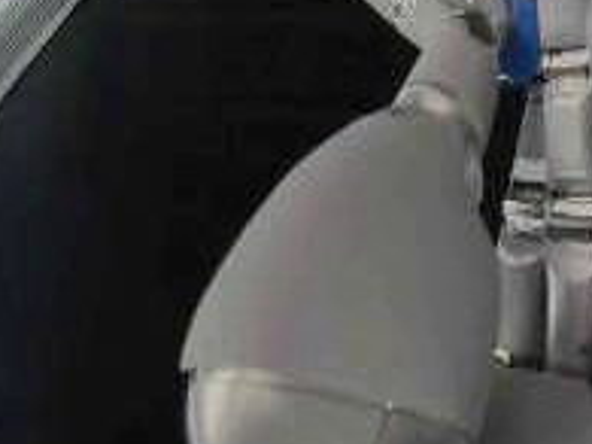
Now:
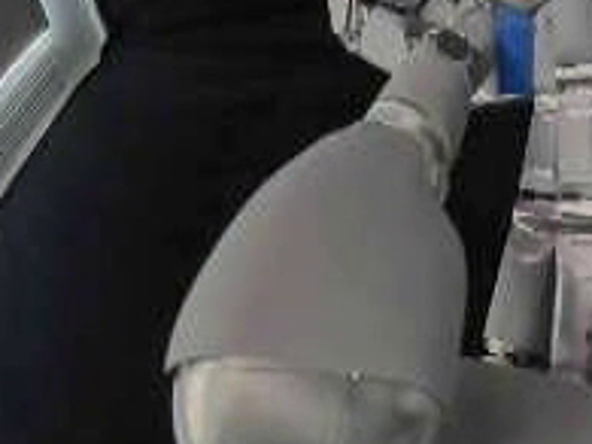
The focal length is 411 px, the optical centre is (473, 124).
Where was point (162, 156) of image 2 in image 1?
[162, 78]
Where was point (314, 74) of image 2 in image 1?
[320, 13]
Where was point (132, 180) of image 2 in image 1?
[130, 100]
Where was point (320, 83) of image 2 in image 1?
[326, 24]
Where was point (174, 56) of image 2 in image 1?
out of view
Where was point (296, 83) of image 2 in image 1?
[303, 19]
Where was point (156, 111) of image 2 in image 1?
[159, 31]
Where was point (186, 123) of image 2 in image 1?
[189, 47]
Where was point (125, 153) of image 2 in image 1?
[126, 72]
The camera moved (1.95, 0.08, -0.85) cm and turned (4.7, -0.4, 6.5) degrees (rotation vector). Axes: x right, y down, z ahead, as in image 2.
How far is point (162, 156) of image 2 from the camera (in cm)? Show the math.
In image 1: (162, 78)
Lens distortion: too large to triangulate
Estimated depth ≈ 89.3 cm
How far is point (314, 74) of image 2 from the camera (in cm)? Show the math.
In image 1: (320, 13)
Lens distortion: too large to triangulate
Estimated depth ≈ 114.2 cm
